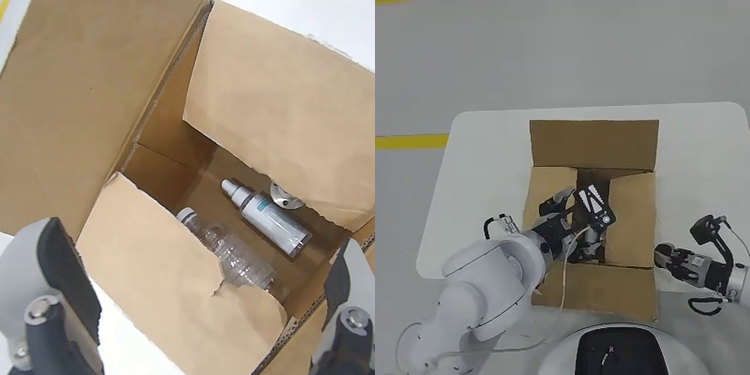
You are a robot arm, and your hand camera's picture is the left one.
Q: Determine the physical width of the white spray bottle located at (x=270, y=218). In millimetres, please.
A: 39
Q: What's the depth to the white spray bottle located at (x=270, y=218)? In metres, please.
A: 0.351
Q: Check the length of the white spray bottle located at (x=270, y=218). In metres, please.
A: 0.140
